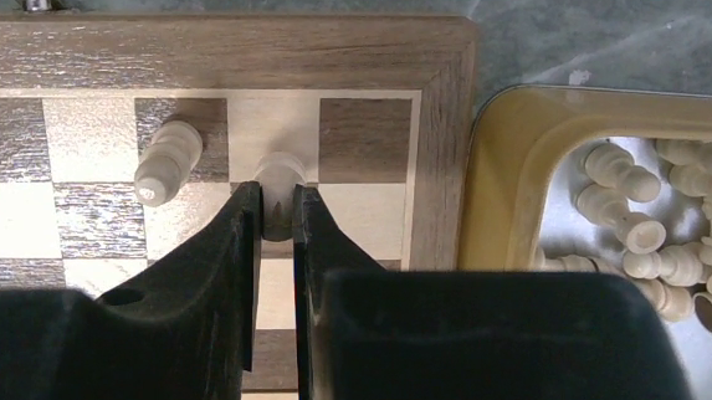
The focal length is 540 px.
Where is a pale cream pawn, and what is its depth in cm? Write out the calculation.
Pixel: (600, 204)
Opposite edges: (582, 192), (659, 246)
Size in pixels = √((659 - 582)² + (246 - 192)²) = 94 px
Actual size ≈ 3.3 cm
Distance from the camera = focal length × actual size / size in pixels = 540 × 3.3 / 94 = 19.0 cm
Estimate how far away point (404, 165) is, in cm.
18.7
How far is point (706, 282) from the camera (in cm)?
21.0
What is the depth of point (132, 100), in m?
0.178
